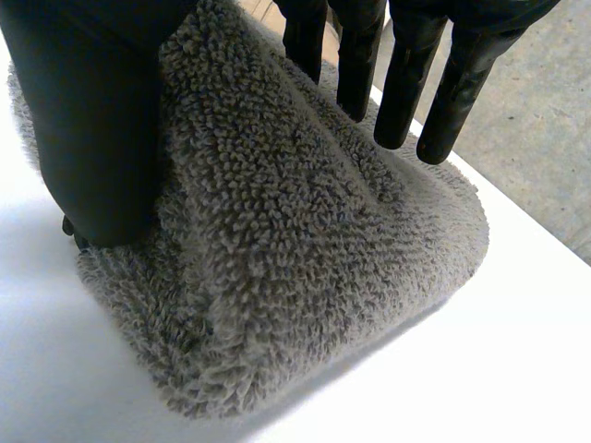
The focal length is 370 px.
the depth at the spot at pixel (x=575, y=216)?
Options: 26.6 centimeters | 53.6 centimeters

53.6 centimeters

From the camera, how far is the spot at pixel (x=517, y=205)?
Options: 59.1 centimeters | 117.6 centimeters

59.1 centimeters

Give the depth of the spot at pixel (x=490, y=102) relative to the camera.
Options: 139.7 centimeters | 307.2 centimeters | 28.9 centimeters | 63.5 centimeters

63.5 centimeters

What's the distance between the spot at pixel (x=588, y=207) and the spot at pixel (x=590, y=126)?
Options: 6.7 centimeters | 11.8 centimeters

11.8 centimeters

